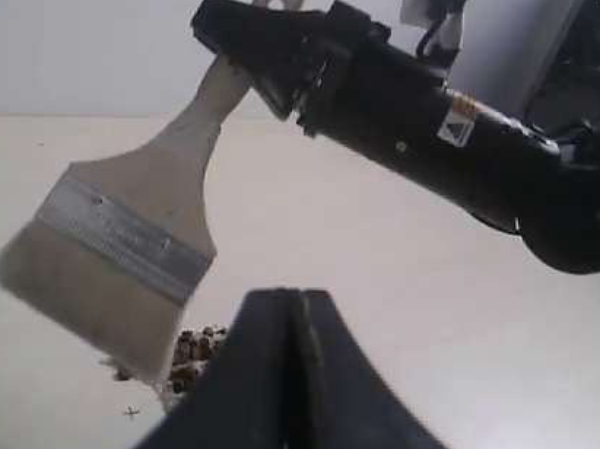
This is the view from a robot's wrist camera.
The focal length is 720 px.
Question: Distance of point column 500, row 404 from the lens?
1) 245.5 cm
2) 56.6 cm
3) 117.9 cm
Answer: 2)

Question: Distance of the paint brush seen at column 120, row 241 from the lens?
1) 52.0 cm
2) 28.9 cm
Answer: 2)

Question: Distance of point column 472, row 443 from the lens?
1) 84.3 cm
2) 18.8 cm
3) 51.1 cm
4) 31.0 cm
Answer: 3)

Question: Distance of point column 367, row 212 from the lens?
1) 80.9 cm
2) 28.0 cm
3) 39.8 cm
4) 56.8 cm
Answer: 1)

